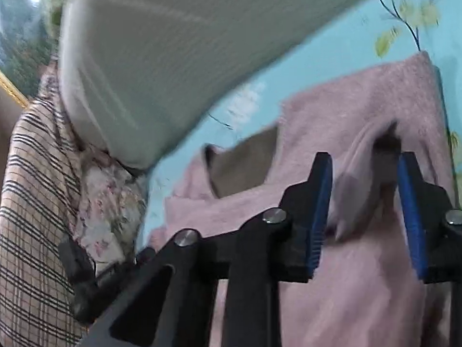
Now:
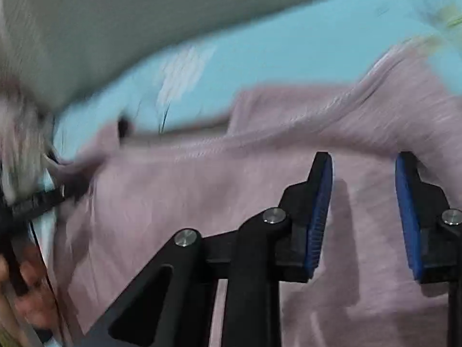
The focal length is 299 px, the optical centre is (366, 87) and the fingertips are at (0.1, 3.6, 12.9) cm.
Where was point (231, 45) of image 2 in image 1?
[274, 74]
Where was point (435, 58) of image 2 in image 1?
[398, 42]
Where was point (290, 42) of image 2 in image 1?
[311, 60]
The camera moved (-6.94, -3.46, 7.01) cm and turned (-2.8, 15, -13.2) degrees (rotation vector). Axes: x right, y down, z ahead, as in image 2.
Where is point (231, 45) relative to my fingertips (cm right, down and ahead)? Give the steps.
In image 1: (274, 74)
Lens distortion: too large to triangulate
Depth ~ 23.9 cm
Right of the camera ~ -11.8 cm
Down from the camera ~ -3.7 cm
Offset = (right, down, depth) - fingertips = (-11.8, -3.7, 23.9) - (0.1, 3.6, 12.9) = (-11.9, -7.3, 11.0) cm
Between the fingers? no
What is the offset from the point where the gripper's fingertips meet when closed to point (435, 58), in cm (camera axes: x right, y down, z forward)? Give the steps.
In image 1: (398, 42)
Lens distortion: small
With the camera's turn undone = (398, 42) rotated by (2.8, -15, 13.2) degrees = (331, 26)
Shift in x = 331 - 435 = -104 px
Pixels from centre = 331 - 366 = -35 px
Depth = (focal length * move right - pixels from centre * move ahead) / shift = (299 * (-6.94) - (-35) * 7.01) / (-104) = (-2075.06 - (-245.35)) / (-104) = -1829.71 / (-104) = 17.6 cm
Right of the camera = (x - centre x) * depth / focal length = (435 - 366) * 17.6 / 299 = 4.1 cm
Down from the camera = (y - centre y) * depth / focal length = (58 - 87) * 17.6 / 299 = -1.7 cm
Offset = (right, down, depth) - fingertips = (4.1, -1.7, 17.6) - (0.1, 3.6, 12.9) = (4.0, -5.3, 4.7) cm
Between the fingers? no
